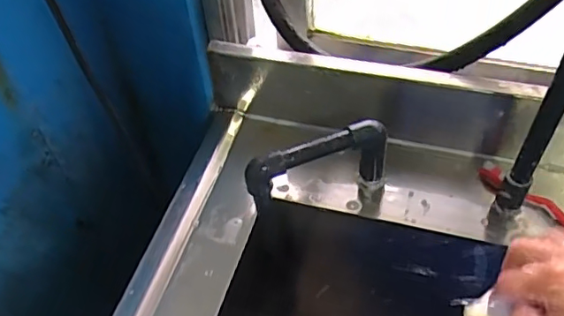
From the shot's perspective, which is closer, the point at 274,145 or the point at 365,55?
the point at 274,145

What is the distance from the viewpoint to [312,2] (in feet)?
2.372

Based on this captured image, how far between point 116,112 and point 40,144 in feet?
0.480

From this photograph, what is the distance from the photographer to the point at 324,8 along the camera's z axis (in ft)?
2.385

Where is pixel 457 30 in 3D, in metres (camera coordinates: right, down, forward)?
(0.234, -0.170, 0.727)

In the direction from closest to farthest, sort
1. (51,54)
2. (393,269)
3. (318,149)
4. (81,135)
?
(318,149)
(51,54)
(81,135)
(393,269)

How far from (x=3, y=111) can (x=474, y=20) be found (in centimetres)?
57.8

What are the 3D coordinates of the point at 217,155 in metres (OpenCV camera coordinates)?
(-0.079, -0.003, 0.668)

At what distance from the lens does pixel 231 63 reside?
2.216 ft

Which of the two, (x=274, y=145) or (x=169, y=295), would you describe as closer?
(x=169, y=295)

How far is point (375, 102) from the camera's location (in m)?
0.688

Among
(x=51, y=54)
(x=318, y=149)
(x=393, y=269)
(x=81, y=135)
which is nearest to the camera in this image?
(x=318, y=149)

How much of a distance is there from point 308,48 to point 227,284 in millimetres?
310

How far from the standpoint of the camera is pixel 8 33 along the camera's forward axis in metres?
0.554

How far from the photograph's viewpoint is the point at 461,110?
621 mm

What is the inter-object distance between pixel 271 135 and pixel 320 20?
0.698 feet

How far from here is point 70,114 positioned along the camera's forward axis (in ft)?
2.226

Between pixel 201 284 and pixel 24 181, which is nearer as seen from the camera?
pixel 201 284

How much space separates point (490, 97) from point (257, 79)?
0.900 ft

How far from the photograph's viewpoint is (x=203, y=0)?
651 millimetres

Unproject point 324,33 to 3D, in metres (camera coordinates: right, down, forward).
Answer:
(0.059, -0.173, 0.753)

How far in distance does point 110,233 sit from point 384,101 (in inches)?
16.82

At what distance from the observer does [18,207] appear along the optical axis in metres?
0.631
